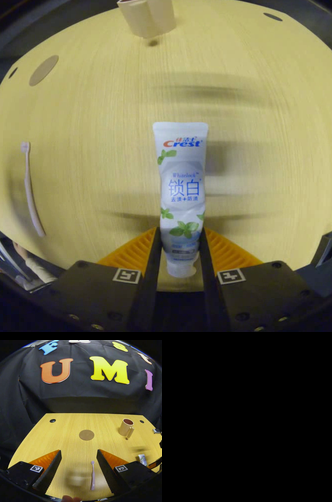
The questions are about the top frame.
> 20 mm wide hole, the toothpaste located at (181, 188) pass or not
no
